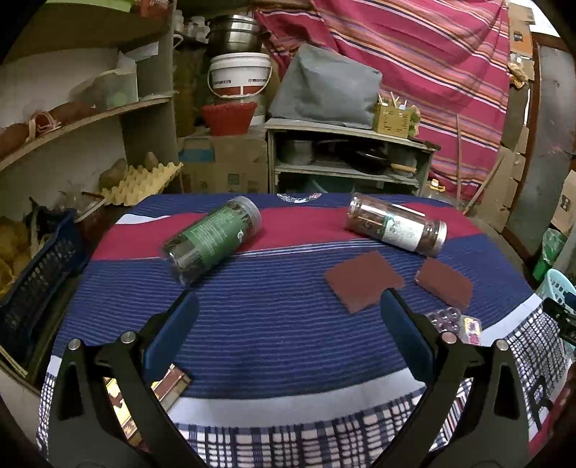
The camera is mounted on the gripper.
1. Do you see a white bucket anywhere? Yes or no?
Yes.
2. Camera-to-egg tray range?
Approximately 61.8 centimeters.
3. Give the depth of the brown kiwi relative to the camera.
I don't see a brown kiwi.
